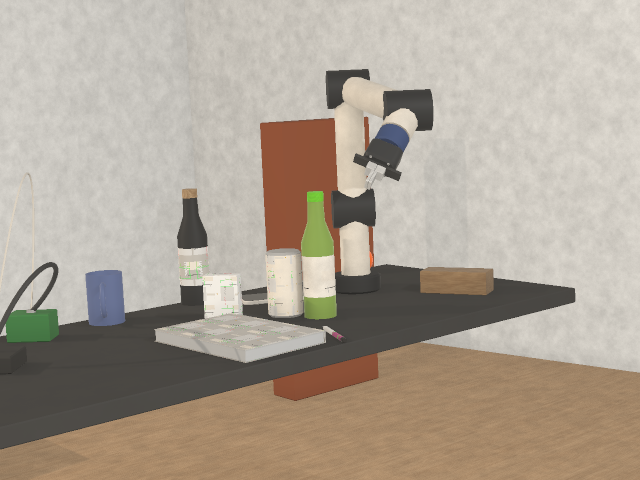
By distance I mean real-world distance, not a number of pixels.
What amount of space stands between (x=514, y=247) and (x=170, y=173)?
1948 mm

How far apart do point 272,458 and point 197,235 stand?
4.856 feet

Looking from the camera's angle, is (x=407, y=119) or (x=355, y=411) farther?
(x=355, y=411)

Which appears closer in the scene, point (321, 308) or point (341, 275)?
point (321, 308)

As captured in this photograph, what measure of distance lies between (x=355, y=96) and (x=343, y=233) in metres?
0.285

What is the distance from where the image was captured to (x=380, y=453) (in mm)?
3505

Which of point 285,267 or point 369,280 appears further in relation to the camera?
point 369,280

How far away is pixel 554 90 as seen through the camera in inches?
173.46

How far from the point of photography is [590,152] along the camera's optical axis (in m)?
4.339

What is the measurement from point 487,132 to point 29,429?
341.7cm

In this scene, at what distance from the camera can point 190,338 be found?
183.1 centimetres

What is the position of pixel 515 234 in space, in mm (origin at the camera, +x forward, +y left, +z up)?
(4608, -811, 23)

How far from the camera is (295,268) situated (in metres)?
2.047

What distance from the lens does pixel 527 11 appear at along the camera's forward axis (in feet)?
14.562

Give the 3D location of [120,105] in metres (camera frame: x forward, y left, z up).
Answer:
(5.434, 0.976, 0.658)

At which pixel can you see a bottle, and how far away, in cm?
[192, 251], 220.2 cm

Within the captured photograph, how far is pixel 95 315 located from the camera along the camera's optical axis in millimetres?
2059

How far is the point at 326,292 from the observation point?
202.7 cm
